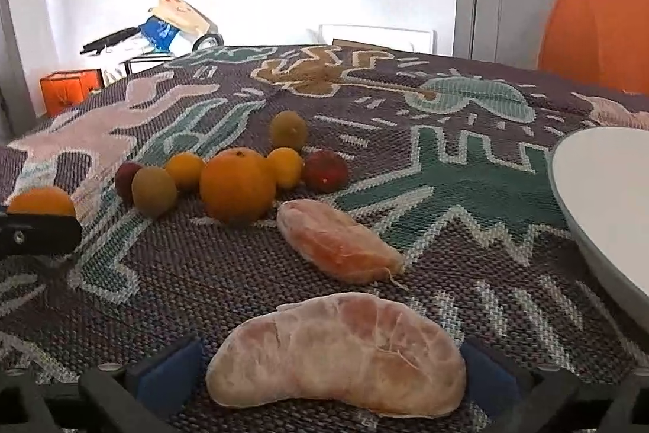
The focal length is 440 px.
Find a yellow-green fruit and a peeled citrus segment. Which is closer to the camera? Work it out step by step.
Yellow-green fruit: at (154, 189), depth ≈ 22.6 cm
Peeled citrus segment: at (319, 231), depth ≈ 19.1 cm
Depths: 19.1 < 22.6
Closer: peeled citrus segment
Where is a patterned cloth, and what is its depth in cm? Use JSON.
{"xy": [444, 143], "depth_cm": 28.8}
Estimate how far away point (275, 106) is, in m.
0.35
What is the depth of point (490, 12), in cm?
140.2
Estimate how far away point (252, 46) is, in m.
0.55
